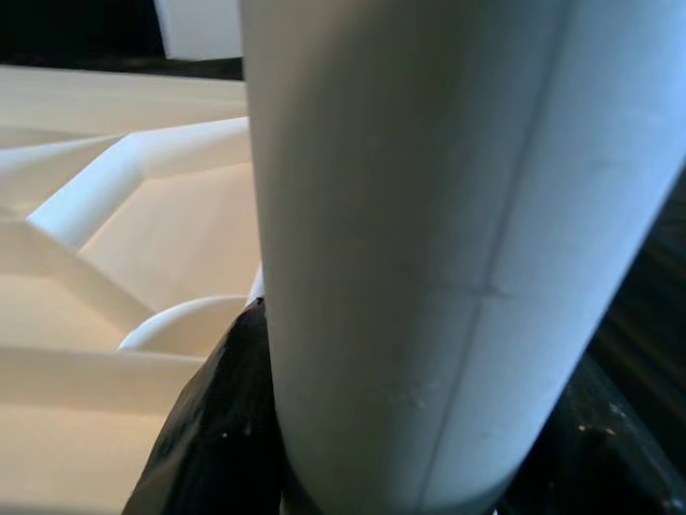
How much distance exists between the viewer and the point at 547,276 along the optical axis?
0.05 m

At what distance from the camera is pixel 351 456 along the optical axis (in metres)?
0.05

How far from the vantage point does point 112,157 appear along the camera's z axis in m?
0.22

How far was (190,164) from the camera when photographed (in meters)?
0.24

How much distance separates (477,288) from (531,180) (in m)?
0.01

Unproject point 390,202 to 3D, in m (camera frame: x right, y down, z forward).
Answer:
(0.005, -0.005, 0.046)

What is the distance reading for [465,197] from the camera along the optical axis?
0.04m

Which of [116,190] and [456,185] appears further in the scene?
[116,190]

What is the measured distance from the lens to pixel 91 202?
0.20 metres

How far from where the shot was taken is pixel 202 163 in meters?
0.24

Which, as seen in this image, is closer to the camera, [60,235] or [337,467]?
[337,467]

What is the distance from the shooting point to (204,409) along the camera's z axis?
0.06 m

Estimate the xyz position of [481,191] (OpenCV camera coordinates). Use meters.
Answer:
(0.014, -0.006, 0.045)

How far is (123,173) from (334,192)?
8.29 inches

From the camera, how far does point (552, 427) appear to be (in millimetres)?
57

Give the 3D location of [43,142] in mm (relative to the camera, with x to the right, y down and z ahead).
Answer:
(-168, -62, 239)

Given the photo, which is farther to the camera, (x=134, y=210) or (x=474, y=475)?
(x=134, y=210)

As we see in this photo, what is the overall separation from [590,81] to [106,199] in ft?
0.71

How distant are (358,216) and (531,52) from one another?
2.2 cm
